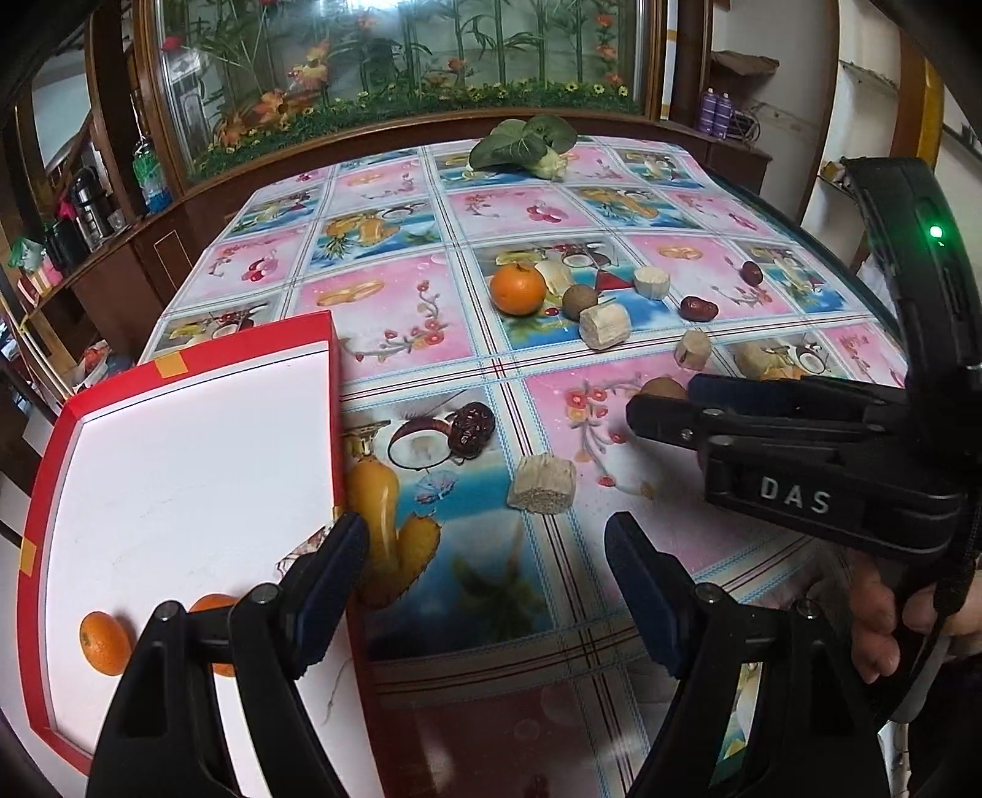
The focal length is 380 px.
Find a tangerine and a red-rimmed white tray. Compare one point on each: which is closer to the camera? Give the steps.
Tangerine: pixel (516, 286), depth ≈ 21.7 cm
Red-rimmed white tray: pixel (192, 469), depth ≈ 16.0 cm
Compare the depths: 16.0 < 21.7
Closer to the camera: red-rimmed white tray
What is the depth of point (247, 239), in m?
0.350
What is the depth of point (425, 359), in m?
0.216
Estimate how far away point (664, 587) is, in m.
0.072
